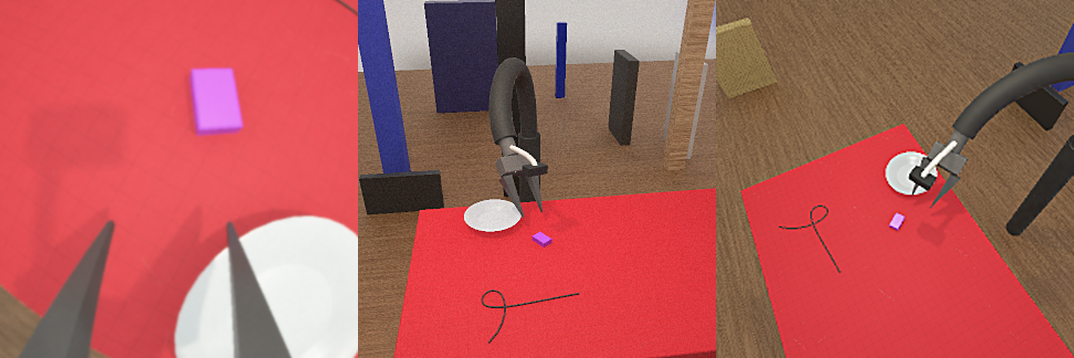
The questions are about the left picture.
Distance from the jaw tips to the block along the approach axis?
=> Around 2.7 in forward.
What left-right shift would put the TCP in line with the block?
=> It comes to 1.0 in right.
